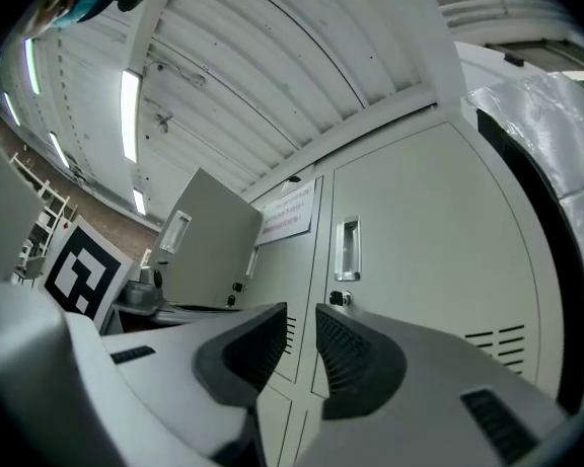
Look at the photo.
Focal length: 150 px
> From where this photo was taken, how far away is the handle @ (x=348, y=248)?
approx. 22.8 cm
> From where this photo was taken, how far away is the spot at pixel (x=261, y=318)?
approx. 8.2 cm
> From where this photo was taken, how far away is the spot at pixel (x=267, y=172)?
approx. 183.5 cm
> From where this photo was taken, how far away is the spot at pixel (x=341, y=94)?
approx. 90.8 cm
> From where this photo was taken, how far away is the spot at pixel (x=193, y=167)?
approx. 189.7 cm
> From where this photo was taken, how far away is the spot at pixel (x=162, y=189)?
approx. 250.8 cm
